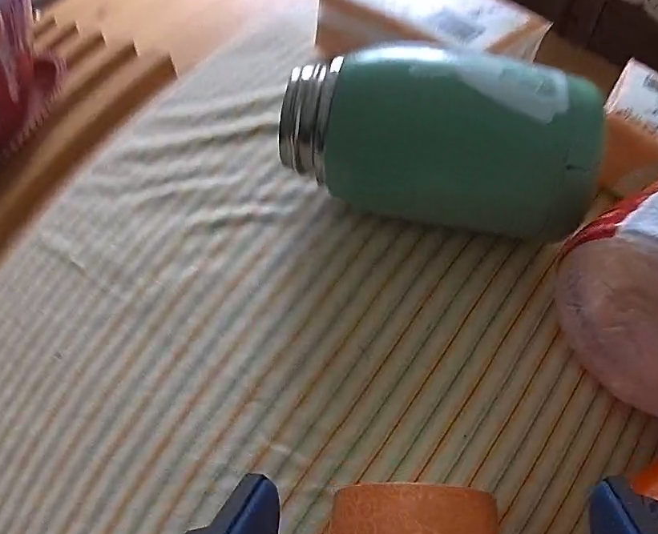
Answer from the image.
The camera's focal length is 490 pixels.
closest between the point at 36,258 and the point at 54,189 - The point at 36,258.
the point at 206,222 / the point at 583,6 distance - 1102 millimetres.
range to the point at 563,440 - 176 millimetres.
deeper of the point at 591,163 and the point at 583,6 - The point at 583,6.
